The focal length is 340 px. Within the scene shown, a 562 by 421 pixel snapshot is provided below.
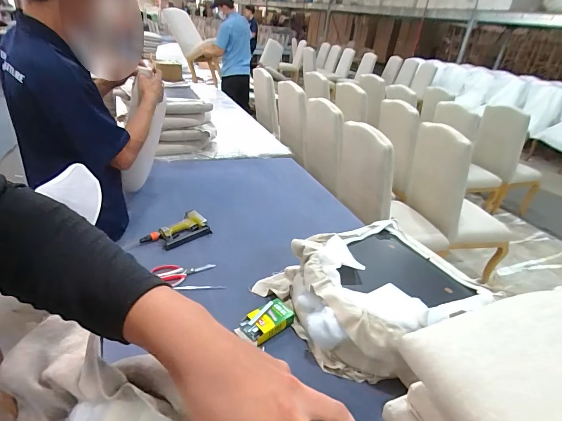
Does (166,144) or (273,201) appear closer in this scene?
(273,201)

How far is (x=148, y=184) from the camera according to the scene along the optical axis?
158.7 cm

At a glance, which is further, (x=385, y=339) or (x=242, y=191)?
(x=242, y=191)

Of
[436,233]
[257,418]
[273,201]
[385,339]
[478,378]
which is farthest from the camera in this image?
[436,233]

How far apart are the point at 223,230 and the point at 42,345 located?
1042 mm

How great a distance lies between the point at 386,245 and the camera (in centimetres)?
111.3

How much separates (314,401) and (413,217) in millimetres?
1927

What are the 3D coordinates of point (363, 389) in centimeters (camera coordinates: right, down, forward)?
(19.3, 42.0, 79.1)

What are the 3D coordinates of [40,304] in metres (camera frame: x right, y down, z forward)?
(-0.228, 0.089, 0.321)

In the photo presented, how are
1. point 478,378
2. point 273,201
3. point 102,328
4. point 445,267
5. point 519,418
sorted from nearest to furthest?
point 102,328 < point 519,418 < point 478,378 < point 445,267 < point 273,201

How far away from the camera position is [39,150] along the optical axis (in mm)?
966

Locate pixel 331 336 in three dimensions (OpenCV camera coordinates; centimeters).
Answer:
(11.9, 29.8, 79.9)

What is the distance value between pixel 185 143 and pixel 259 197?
2.069 feet

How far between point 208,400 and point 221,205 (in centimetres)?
138.0

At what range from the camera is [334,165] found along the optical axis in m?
2.180

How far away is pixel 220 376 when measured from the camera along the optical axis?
0.827 ft

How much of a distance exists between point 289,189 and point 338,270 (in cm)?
86.8

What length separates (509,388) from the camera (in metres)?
0.458

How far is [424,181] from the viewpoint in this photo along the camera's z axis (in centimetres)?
215.4

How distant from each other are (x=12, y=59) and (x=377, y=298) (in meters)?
1.087

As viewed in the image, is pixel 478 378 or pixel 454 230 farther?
pixel 454 230

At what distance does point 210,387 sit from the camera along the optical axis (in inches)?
9.78

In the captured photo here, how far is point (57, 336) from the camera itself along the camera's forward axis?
1.427 feet
